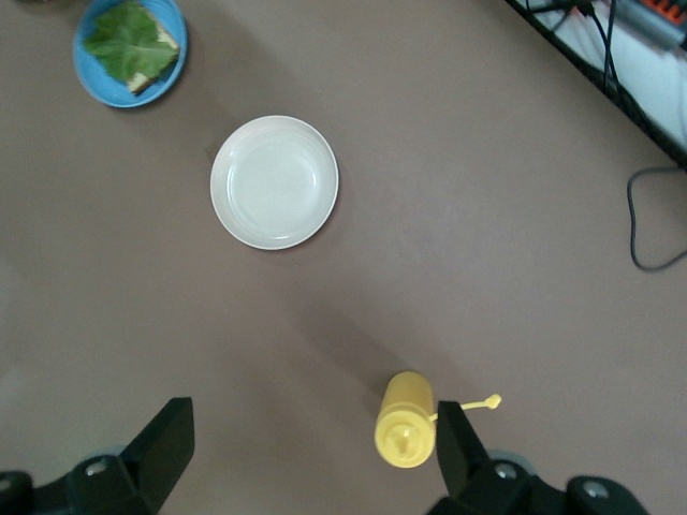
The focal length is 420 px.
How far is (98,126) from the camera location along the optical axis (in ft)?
2.283

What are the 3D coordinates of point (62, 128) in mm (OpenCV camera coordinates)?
(-488, -226, 708)

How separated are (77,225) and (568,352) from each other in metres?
0.792

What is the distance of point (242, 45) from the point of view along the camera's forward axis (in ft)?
2.136

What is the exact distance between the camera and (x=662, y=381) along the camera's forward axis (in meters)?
0.536

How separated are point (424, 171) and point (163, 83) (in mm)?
445

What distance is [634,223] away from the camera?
0.543 m

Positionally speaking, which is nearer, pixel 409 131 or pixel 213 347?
pixel 409 131

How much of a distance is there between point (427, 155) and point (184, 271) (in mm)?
418

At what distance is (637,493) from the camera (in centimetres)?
54.0

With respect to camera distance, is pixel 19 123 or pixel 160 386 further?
pixel 19 123

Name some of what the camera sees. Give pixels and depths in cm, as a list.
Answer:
- bottle (404, 421): 43.5 cm
- cream plate (276, 182): 62.8 cm

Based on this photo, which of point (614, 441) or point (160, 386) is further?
point (160, 386)

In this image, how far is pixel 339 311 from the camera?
0.615 m

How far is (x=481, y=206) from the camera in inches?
22.86

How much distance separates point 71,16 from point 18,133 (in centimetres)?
22.2

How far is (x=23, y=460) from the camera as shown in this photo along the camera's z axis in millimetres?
716

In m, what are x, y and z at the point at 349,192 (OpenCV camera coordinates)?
(0.005, -0.099, 0.615)
